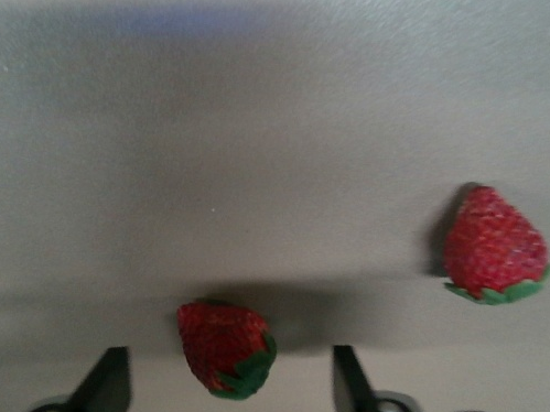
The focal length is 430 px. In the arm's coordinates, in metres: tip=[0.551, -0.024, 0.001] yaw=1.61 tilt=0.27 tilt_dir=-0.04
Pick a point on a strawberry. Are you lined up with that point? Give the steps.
Strawberry: at (228, 343)
Going straight down, the gripper lands at: (231, 361)
Offset right in the picture: about 0.001 m
Offset up in the picture: about 0.017 m
Picture right, in the arm's axes = (cos(yaw), sin(yaw)) = (cos(1.61), sin(1.61)) = (-0.039, 0.999)
Picture up, in the arm's axes = (-sin(yaw), cos(yaw)) = (-0.999, -0.039)
Move = offset right * picture right + offset up * picture up = 0.001 * (-0.039, 0.999) + 0.017 * (-0.999, -0.039) = (-0.017, 0.000) m
Goal = tip + move = (0.551, -0.024) + (-0.017, 0.000) = (0.534, -0.024) m
Length of the move = sqrt((-0.017)^2 + 0.000^2) = 0.017 m
Lined up (within 0.02 m)? 0.017 < 0.02, so yes
